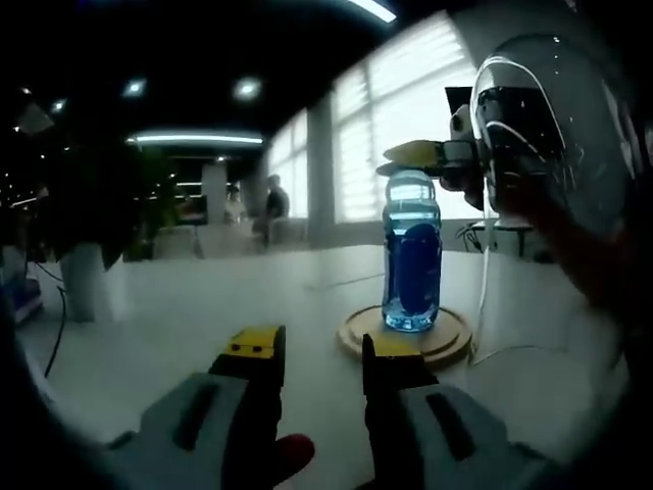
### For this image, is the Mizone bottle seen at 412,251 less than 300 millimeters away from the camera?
Yes

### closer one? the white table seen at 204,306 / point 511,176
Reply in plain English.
Point 511,176 is closest.

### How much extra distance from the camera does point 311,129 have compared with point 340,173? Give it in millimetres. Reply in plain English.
419 millimeters behind.

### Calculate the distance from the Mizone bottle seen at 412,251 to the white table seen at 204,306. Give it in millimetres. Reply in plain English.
Somewhere around 366 millimeters.

